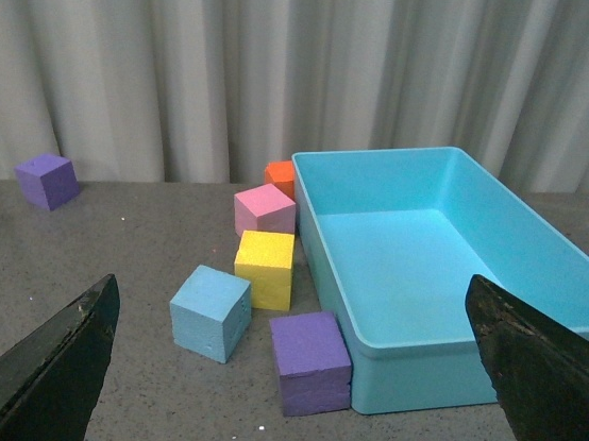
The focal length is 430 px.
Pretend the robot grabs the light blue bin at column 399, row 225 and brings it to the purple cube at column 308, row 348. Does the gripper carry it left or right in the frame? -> Left.
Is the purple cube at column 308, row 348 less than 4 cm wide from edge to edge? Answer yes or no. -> No.
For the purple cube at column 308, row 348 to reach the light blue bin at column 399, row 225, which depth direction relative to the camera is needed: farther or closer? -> Farther.
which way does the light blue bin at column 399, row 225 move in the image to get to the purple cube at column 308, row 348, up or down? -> Down.
